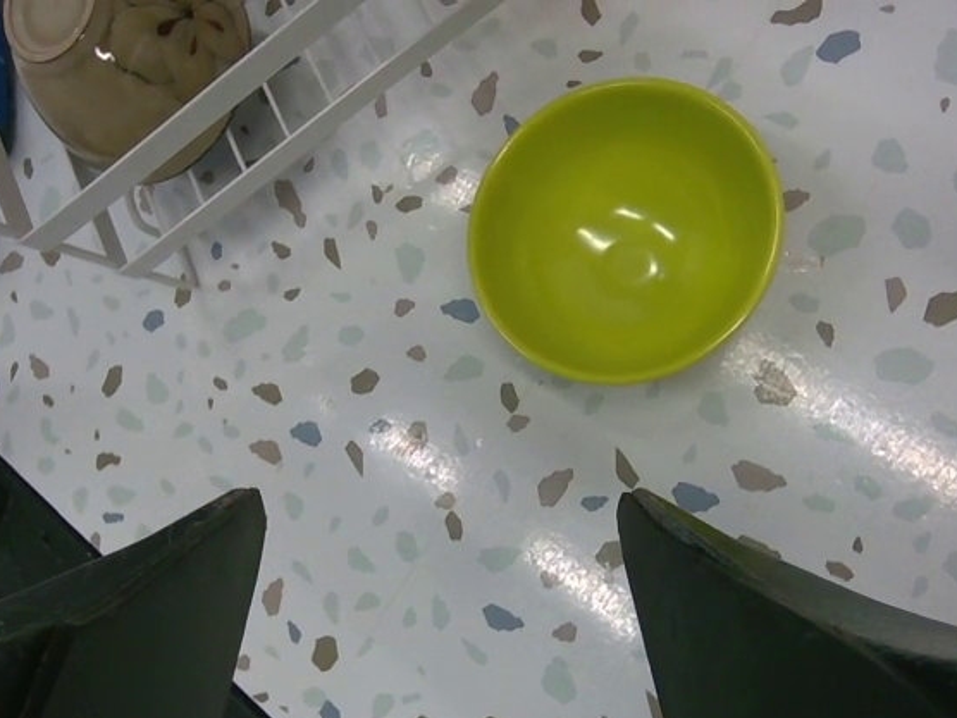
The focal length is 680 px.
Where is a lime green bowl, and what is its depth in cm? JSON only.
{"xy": [627, 224], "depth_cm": 27.7}
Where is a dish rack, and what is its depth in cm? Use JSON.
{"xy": [370, 43], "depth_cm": 34.3}
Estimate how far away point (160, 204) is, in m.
0.385
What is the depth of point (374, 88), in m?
0.286
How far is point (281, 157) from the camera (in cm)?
29.9
